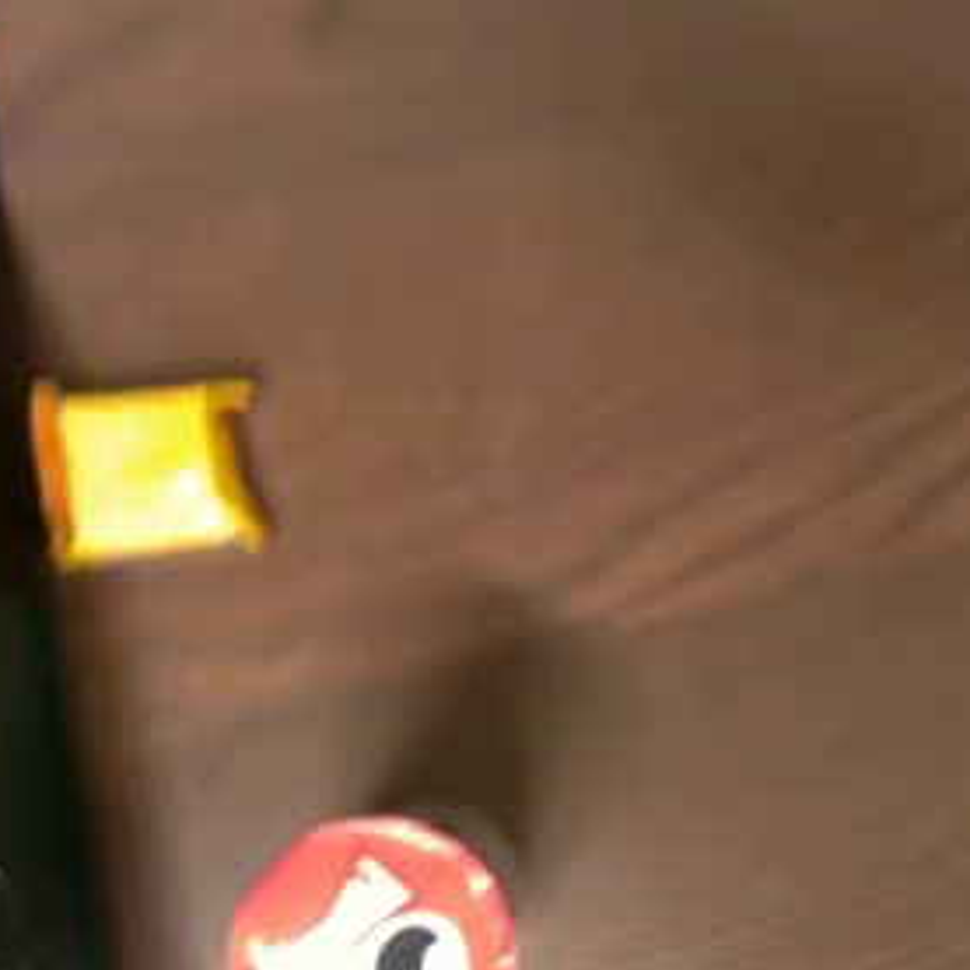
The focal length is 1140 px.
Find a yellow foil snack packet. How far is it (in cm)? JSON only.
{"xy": [138, 463], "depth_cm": 38.4}
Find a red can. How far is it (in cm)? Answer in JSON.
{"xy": [372, 936], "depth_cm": 28.6}
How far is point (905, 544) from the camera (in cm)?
39.9
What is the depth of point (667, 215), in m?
0.423
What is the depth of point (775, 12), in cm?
43.6
